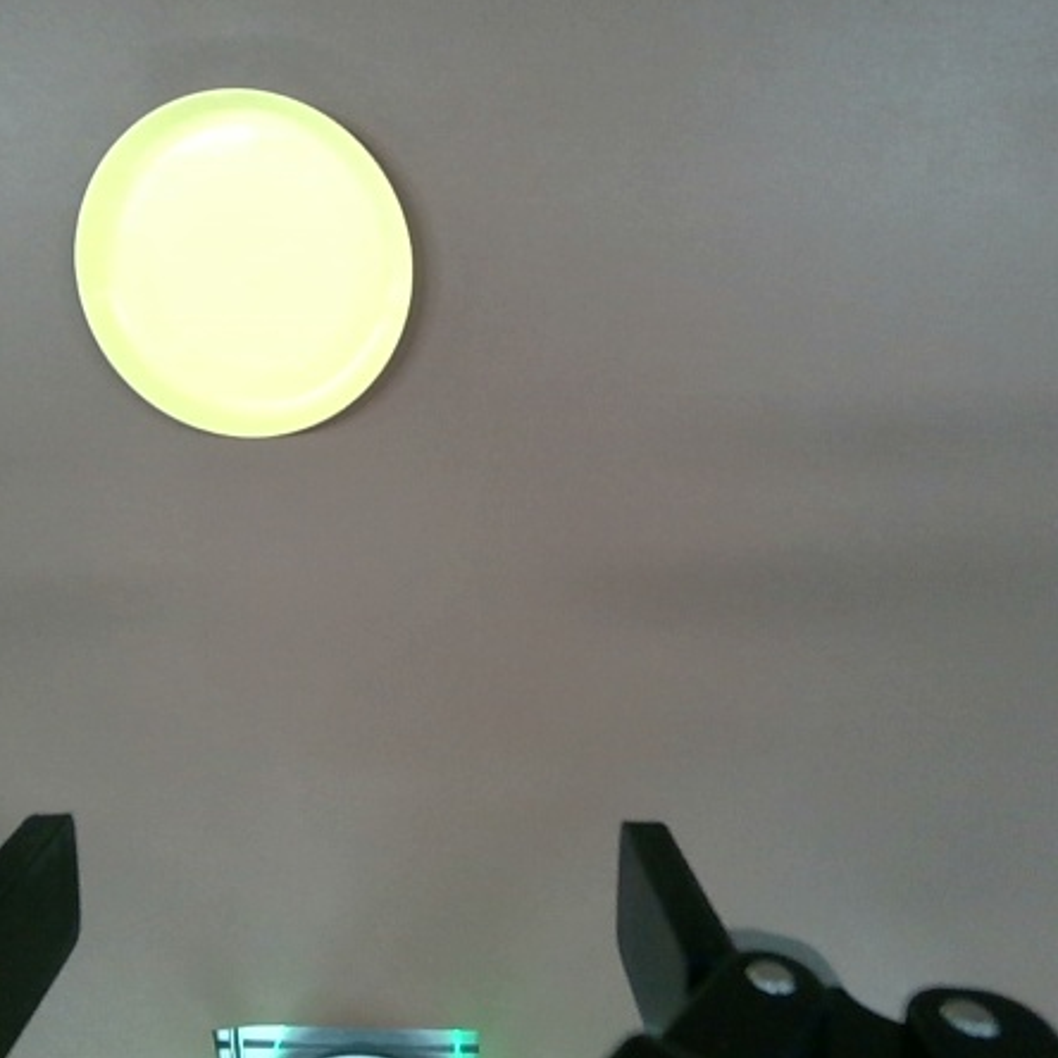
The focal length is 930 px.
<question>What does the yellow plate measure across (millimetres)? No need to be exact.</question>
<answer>186</answer>
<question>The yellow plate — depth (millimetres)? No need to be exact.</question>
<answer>513</answer>
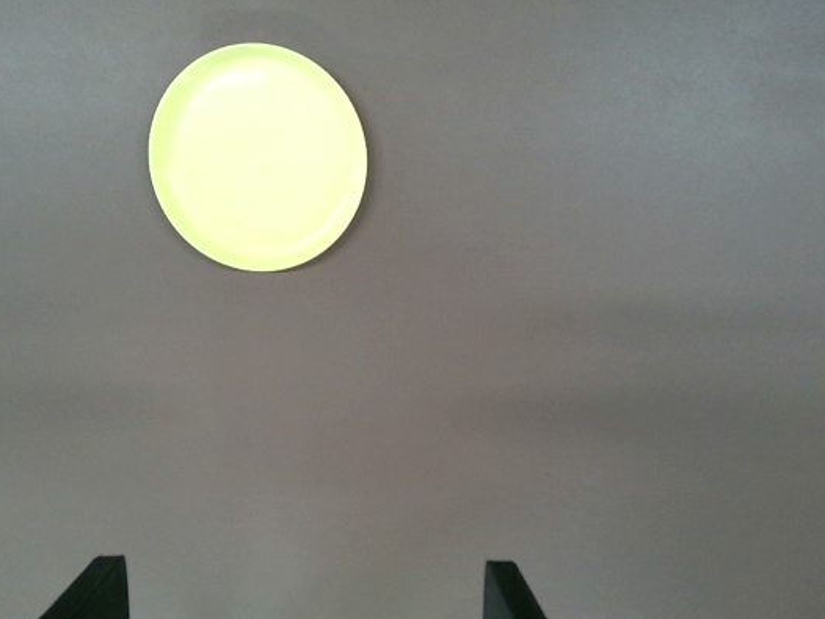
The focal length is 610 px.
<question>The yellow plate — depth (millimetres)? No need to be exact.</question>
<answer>520</answer>
